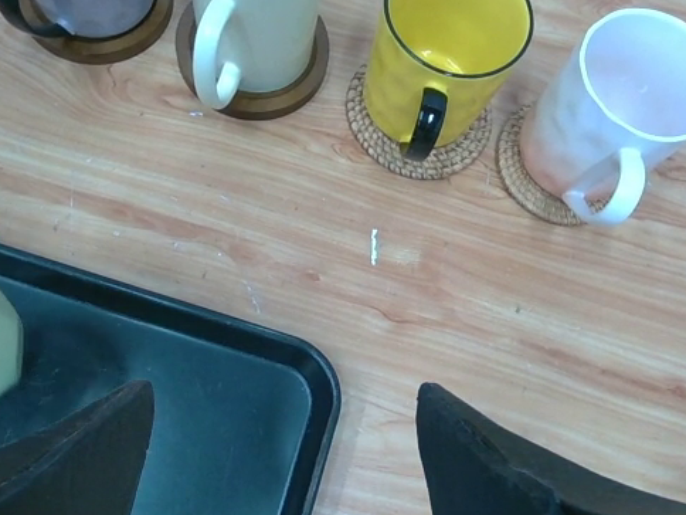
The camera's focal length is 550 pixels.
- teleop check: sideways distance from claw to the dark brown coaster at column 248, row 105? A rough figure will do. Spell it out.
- Left: three centimetres
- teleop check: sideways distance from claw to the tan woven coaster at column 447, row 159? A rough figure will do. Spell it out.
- Right: eleven centimetres
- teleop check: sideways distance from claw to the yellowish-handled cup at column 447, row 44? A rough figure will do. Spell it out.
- Right: eleven centimetres
